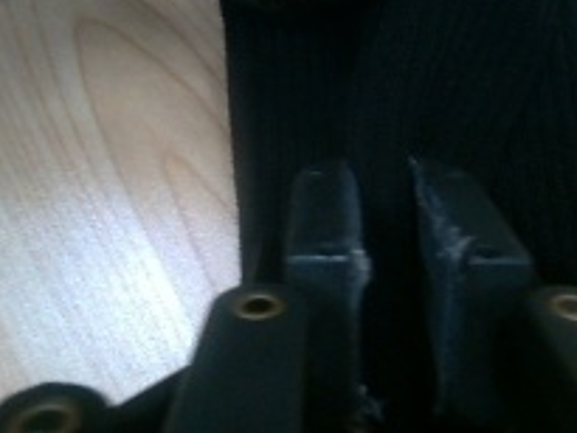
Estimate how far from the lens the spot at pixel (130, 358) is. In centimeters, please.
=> 12.2
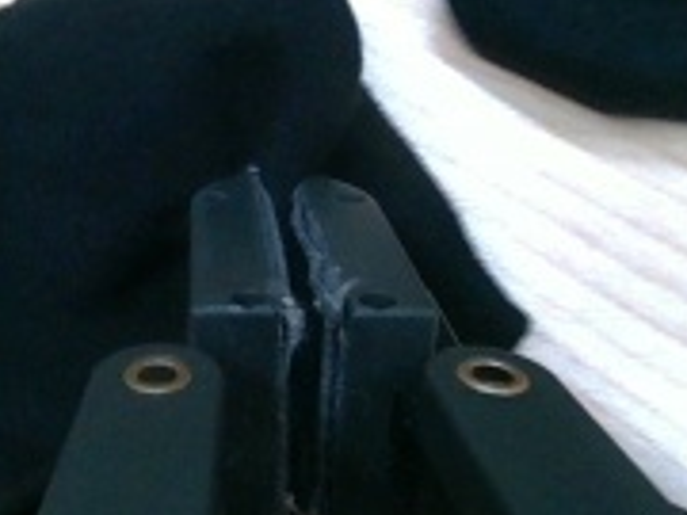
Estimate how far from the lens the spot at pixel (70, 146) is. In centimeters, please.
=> 9.9
